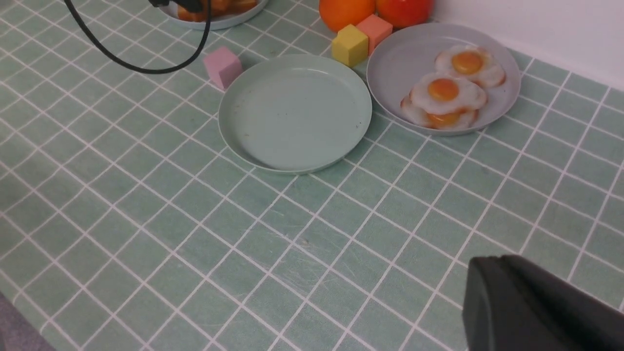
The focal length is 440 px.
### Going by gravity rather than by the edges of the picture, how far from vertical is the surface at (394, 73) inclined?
About 84°.

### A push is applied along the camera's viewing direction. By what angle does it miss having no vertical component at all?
About 56°.

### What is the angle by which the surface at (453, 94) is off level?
About 10°.

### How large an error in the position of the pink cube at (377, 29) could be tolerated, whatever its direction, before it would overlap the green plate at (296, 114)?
About 4.1 cm.

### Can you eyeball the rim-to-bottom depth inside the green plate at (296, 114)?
About 1.3 cm.

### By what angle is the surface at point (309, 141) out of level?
About 2°.

